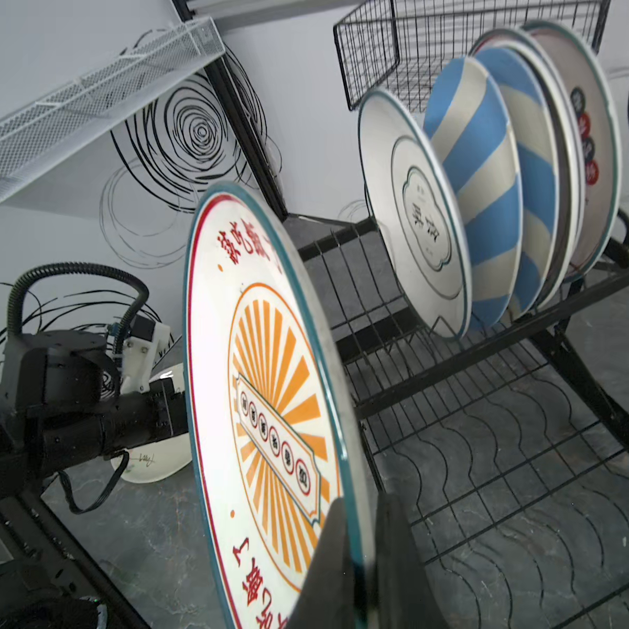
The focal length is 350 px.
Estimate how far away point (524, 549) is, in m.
0.390
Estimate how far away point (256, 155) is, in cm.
84.1
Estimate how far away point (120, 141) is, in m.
0.614
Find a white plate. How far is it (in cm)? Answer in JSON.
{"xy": [411, 197], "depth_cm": 30.6}
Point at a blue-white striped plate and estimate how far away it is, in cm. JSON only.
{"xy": [467, 123], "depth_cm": 25.1}
